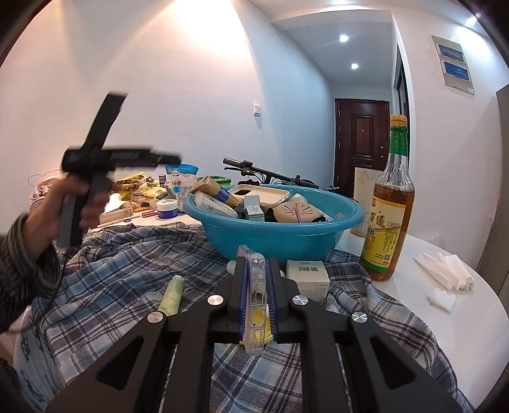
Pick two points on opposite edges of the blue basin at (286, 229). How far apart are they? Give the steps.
Real size ≈ 19.9 cm
Edge pixels: (198, 220), (347, 229)
Size in the image = √((347 - 198)² + (229 - 220)²) = 149 px
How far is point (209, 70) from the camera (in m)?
0.98
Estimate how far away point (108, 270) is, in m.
0.26
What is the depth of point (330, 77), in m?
2.85
